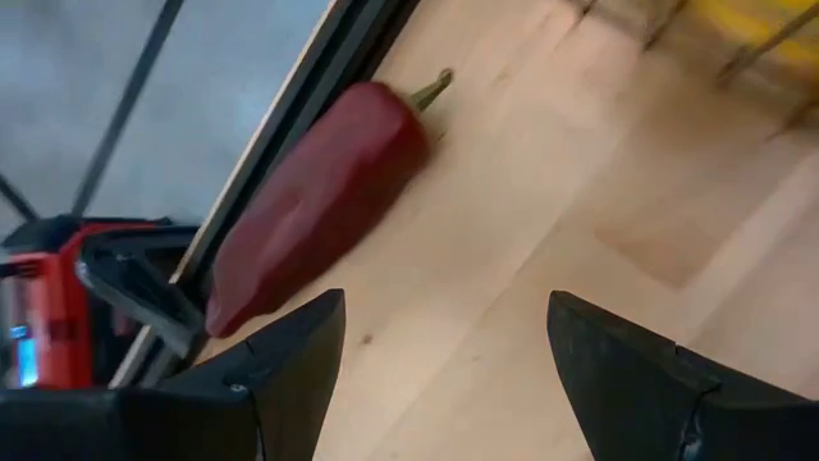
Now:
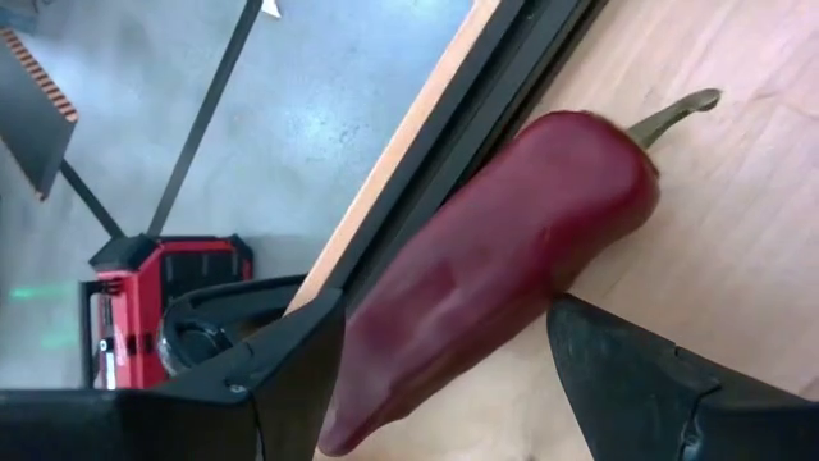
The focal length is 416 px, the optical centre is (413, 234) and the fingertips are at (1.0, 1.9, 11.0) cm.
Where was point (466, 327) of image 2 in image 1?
[305, 230]
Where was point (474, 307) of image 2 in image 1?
[311, 219]
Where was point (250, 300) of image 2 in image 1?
[158, 239]
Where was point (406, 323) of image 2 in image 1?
[267, 230]
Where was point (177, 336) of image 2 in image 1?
[95, 259]
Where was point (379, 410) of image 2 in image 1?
[250, 303]
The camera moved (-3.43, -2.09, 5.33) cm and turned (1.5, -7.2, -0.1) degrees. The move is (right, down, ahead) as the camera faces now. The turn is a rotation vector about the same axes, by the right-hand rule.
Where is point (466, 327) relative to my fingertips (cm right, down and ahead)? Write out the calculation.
In image 1: (305, 230)
Lens distortion: small
Corrected for the turn = (305, 230) rotated by (-1.5, 7.2, 0.1) degrees = (359, 241)
Disparity in x = 359 − 466 = -107 px
Pixels from centre = 359 − 413 = -54 px
Depth = (focal length × move right − pixels from centre × move ahead) / disparity = (416 × (-3.43) − (-54) × 5.33) / (-107) = (-1426.88 − (-287.82)) / (-107) = -1139.06 / (-107) = 10.6 cm
Right of the camera = (x − centre x) × depth / focal length = (466 − 413) × 10.6 / 416 = 1.4 cm
Down from the camera = (y − centre y) × depth / focal length = (327 − 234) × 10.6 / 416 = 2.4 cm
Offset = (right, down, depth) − fingertips = (1.4, 2.4, 10.6) − (1.0, 1.9, 11.0) = (0.4, 0.5, -0.4) cm
Would the fingertips close on that exact spot? yes
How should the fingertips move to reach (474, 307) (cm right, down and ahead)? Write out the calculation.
In image 1: (311, 219)
Lens distortion: small
Corrected for the turn = (311, 219) rotated by (-1.5, 7.2, 0.1) degrees = (365, 230)
Disparity in x = 365 − 474 = -109 px
Pixels from centre = 365 − 413 = -48 px
Depth = (focal length × move right − pixels from centre × move ahead) / disparity = (416 × (-3.43) − (-48) × 5.33) / (-109) = (-1426.88 − (-255.84)) / (-109) = -1171.04 / (-109) = 10.7 cm
Right of the camera = (x − centre x) × depth / focal length = (474 − 413) × 10.7 / 416 = 1.6 cm
Down from the camera = (y − centre y) × depth / focal length = (307 − 234) × 10.7 / 416 = 1.9 cm
Offset = (right, down, depth) − fingertips = (1.6, 1.9, 10.7) − (1.0, 1.9, 11.0) = (0.6, 0.0, -0.3) cm
Would the fingertips close on that exact spot? yes
